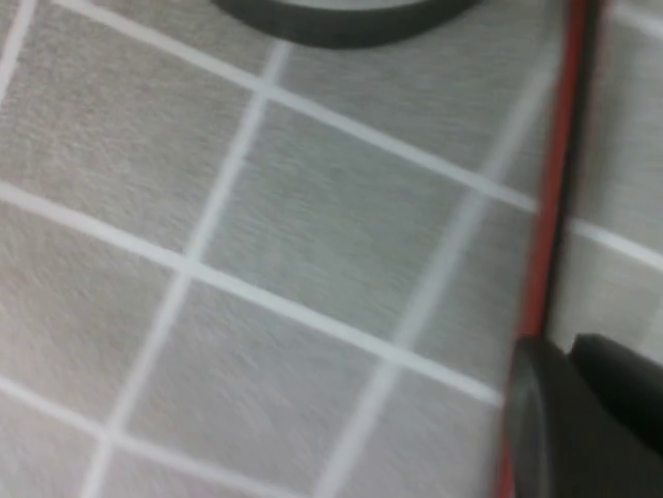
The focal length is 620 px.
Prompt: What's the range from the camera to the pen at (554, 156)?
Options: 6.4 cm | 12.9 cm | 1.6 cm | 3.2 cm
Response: 12.9 cm

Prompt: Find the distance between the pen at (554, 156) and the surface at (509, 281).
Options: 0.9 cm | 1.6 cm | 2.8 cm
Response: 2.8 cm

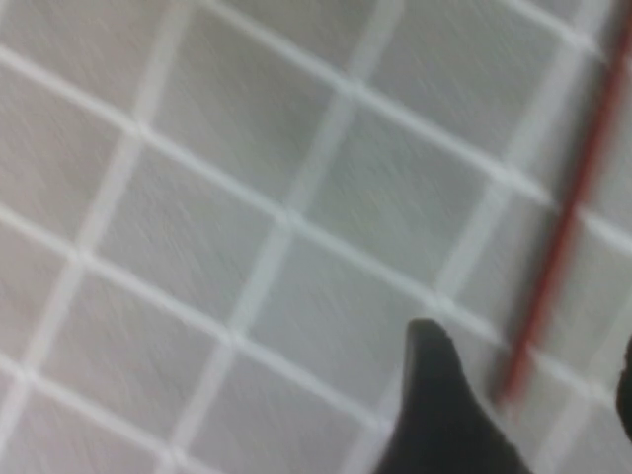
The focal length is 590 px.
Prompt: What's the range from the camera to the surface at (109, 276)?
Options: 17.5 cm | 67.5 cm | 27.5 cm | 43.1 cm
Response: 17.5 cm

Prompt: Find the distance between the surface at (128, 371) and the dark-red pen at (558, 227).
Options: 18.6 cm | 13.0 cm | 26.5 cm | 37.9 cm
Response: 13.0 cm

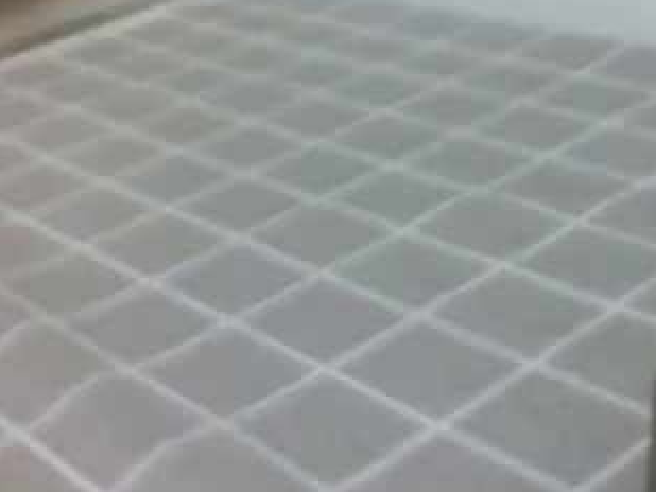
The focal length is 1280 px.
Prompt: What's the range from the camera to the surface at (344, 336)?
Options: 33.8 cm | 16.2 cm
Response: 33.8 cm

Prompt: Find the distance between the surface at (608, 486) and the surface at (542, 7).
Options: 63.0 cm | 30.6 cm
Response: 30.6 cm

